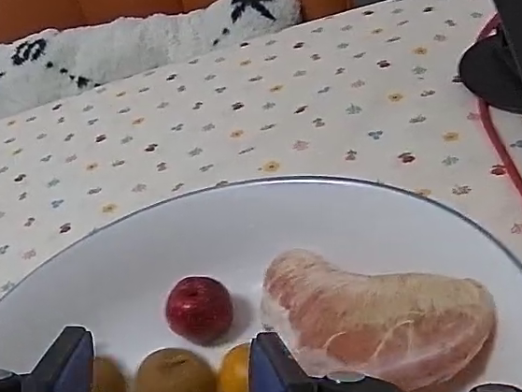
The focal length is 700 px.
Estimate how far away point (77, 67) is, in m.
0.746
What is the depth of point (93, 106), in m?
0.480
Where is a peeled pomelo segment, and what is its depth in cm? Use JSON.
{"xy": [382, 324], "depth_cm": 19.9}
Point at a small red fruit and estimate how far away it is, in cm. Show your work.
Pixel: (200, 307)
Edge pixels: (164, 311), (234, 311)
Apparent size = 234 - 164 = 70 px
Actual size ≈ 2.5 cm
Distance from the camera = focal length · actual size / apparent size = 700 · 2.5 / 70 = 25.0 cm
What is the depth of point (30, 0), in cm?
82.1
